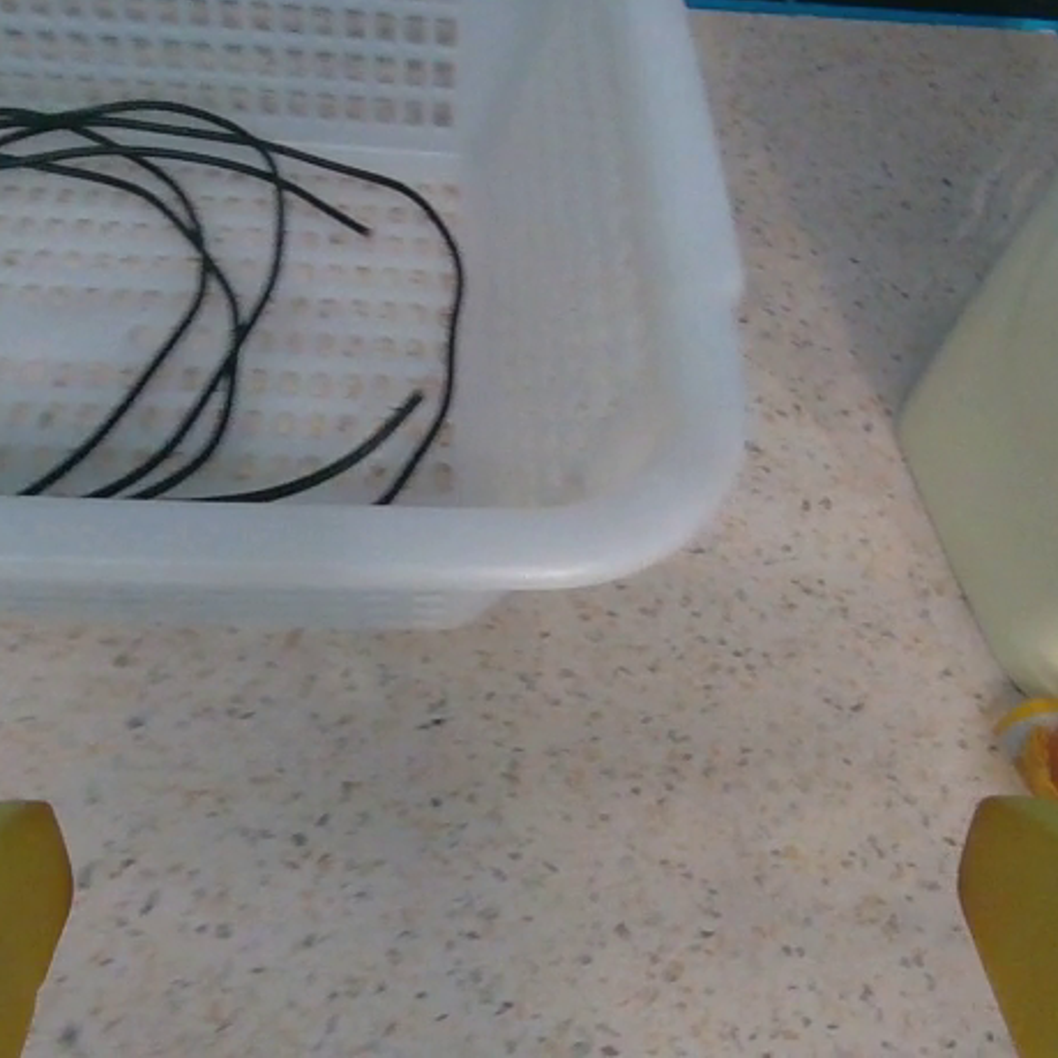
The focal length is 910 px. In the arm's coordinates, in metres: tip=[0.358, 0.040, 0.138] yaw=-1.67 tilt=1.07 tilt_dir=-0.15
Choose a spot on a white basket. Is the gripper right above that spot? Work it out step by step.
White basket: at (635, 298)
Going straight down, the gripper lands at: (457, 999)
Error right in the picture ~ 0.030 m
Error up in the picture ~ 0.118 m
Picture right, in the arm's axes = (cos(yaw), sin(yaw)) = (cos(-1.67), sin(-1.67)) = (-0.099, -0.995)
Picture up, in the arm's axes = (-sin(yaw), cos(yaw)) = (0.995, -0.099)
Move = error right * picture right + error up * picture up = 0.030 * (-0.099, -0.995) + 0.118 * (0.995, -0.099) = (0.114, -0.042) m
New position = tip + move = (0.358, 0.040) + (0.114, -0.042) = (0.472, -0.002) m
Length of the move = sqrt(0.114**2 + (-0.042)**2) = 0.121 m
Lined up (within 0.02 m)? 0.121 >= 0.02, so no
